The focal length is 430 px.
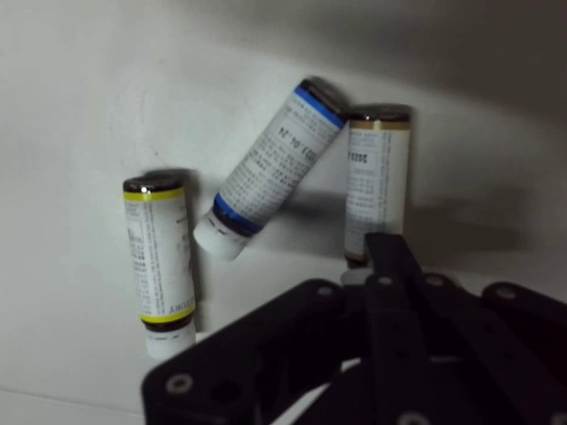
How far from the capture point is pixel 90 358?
21.9 cm

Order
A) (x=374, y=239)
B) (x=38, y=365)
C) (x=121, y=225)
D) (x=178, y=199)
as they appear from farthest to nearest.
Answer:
(x=38, y=365)
(x=121, y=225)
(x=178, y=199)
(x=374, y=239)

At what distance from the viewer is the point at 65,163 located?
0.641 feet

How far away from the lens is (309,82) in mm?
166

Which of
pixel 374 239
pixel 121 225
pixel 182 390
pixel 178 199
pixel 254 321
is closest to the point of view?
pixel 182 390

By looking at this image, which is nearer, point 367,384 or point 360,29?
point 367,384

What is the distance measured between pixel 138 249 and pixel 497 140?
0.507 ft

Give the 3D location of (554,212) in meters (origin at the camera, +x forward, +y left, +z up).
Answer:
(0.182, -0.117, 0.000)

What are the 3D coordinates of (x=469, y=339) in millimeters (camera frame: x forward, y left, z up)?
(92, -40, -28)

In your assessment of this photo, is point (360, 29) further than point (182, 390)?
Yes

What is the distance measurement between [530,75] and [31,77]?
205 millimetres

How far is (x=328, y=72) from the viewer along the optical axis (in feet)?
0.576

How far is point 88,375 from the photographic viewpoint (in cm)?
22.2

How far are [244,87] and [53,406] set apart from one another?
0.188m

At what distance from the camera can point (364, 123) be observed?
16.2cm

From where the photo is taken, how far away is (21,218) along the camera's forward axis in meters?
0.204

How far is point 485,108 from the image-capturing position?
0.174m

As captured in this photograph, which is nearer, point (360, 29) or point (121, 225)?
point (360, 29)

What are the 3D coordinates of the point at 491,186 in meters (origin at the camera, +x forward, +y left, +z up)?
(0.181, -0.089, 0.011)

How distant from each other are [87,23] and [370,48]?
0.374ft

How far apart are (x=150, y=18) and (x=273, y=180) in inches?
3.23

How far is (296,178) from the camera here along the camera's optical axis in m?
0.172

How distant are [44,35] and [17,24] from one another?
0.011 meters
